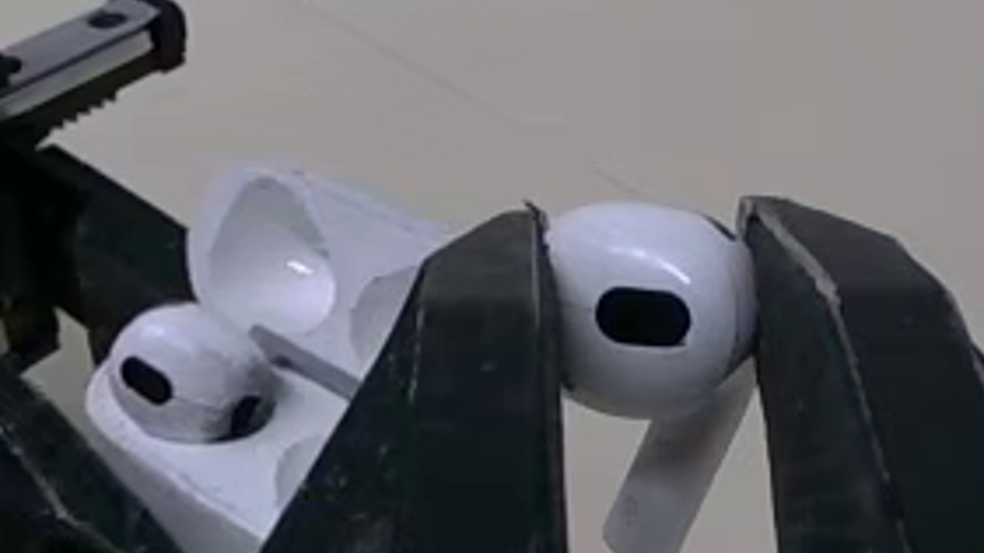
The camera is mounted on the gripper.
How wide must the gripper open to fit around the earbud at (194, 379)?
I'd estimate 17 mm.

